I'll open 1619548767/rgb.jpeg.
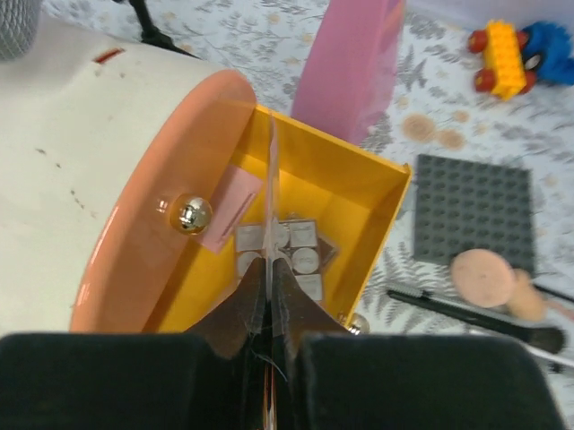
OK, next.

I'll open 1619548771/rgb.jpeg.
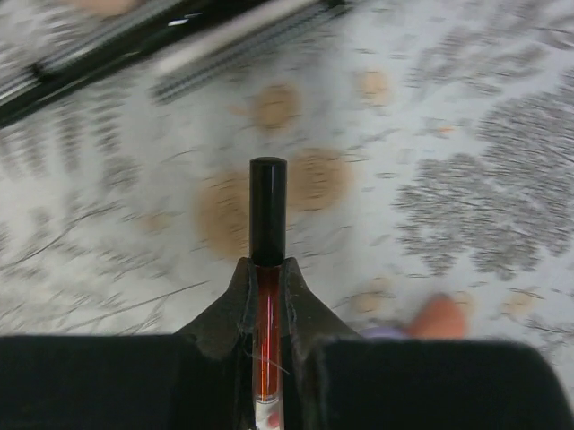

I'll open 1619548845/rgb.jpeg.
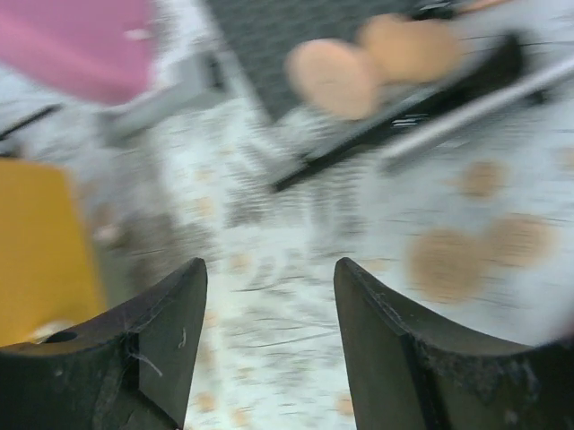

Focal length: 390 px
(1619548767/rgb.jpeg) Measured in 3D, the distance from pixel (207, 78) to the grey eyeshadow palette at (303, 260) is 0.146 metres.
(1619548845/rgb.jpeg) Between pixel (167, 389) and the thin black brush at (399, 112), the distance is 0.204 metres.
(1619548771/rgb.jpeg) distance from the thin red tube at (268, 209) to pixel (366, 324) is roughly 0.100 metres
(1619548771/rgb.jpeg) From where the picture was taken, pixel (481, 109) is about 0.179 metres away.
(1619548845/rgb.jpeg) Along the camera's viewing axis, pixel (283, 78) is 0.275 metres out.
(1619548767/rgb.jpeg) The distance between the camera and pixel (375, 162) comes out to 0.269 metres.
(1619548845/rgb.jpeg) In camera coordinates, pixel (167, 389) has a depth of 0.095 metres.
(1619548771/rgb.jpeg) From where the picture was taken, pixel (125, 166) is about 0.188 metres away.
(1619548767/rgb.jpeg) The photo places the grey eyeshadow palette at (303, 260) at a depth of 0.288 metres.
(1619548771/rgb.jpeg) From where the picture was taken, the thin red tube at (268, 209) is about 0.135 metres away.
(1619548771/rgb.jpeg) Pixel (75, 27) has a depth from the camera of 0.176 metres.
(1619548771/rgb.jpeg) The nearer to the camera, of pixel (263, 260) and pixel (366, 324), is pixel (263, 260).
